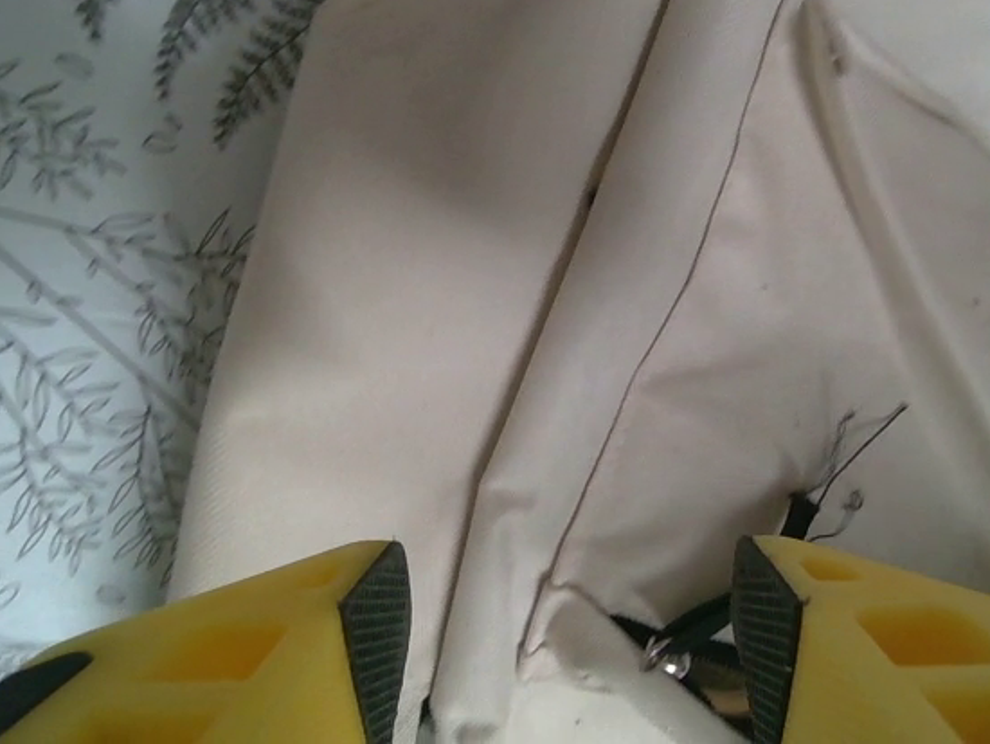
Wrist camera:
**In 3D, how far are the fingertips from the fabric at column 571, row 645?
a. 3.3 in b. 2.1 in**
a. 3.3 in

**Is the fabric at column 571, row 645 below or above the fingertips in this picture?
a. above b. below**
b. below

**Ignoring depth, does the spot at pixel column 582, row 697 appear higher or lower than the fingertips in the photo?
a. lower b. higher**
a. lower

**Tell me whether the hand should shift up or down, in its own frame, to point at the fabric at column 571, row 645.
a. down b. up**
a. down

